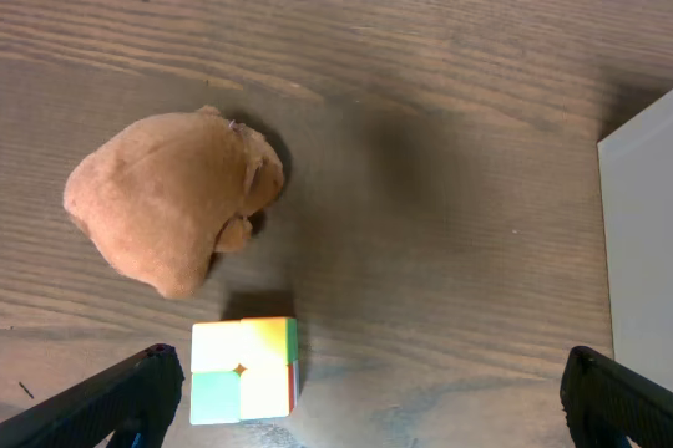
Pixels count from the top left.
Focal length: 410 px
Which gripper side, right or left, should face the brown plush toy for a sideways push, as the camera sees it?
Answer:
Left
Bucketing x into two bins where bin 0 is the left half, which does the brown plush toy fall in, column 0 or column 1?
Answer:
Column 0
